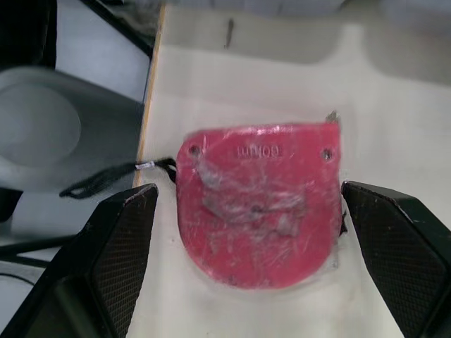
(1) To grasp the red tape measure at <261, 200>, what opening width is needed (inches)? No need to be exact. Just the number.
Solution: 2
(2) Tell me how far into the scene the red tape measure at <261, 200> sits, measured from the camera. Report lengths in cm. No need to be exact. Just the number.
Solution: 9
